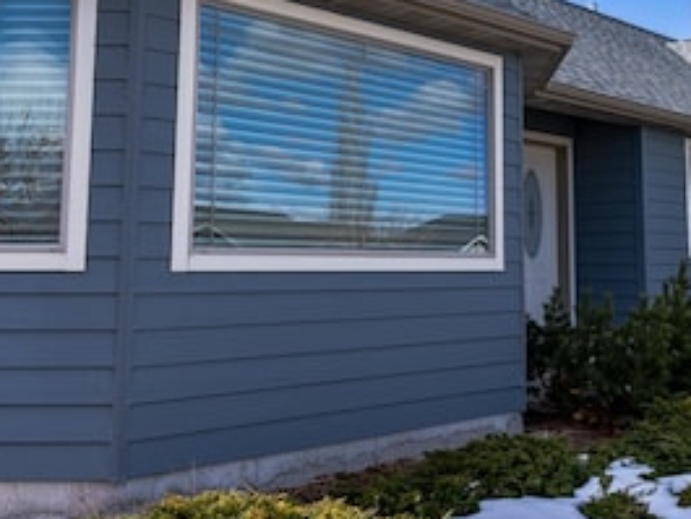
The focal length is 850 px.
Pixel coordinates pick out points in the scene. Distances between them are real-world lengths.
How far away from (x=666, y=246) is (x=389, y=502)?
5.75m

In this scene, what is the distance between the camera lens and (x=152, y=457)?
170 inches

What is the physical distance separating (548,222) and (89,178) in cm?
568

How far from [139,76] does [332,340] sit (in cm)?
182

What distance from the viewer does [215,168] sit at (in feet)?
14.9

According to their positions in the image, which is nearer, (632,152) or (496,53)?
(496,53)

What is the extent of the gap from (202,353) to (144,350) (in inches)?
12.1

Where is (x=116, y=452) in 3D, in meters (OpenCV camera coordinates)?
(-1.03, 0.86, 4.20)

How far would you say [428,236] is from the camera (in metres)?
5.58

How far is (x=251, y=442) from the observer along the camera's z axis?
4.65 m

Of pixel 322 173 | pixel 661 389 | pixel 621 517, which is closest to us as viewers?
pixel 621 517

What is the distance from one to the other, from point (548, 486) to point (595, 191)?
16.5ft

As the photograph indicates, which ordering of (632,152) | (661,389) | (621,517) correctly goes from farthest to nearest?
(632,152), (661,389), (621,517)

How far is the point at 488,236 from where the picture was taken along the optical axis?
592 cm

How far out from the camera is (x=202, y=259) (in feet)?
14.6

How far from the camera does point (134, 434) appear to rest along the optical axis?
4.24m

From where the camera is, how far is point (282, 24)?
478cm

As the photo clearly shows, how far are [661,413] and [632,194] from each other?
328cm

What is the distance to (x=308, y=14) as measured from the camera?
15.9ft

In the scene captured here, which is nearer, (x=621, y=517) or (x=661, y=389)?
(x=621, y=517)

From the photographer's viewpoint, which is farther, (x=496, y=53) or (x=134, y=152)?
(x=496, y=53)

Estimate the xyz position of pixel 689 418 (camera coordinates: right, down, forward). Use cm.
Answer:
(237, 108, 577)

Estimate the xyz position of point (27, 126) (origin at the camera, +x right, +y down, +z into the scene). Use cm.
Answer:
(-153, -67, 430)
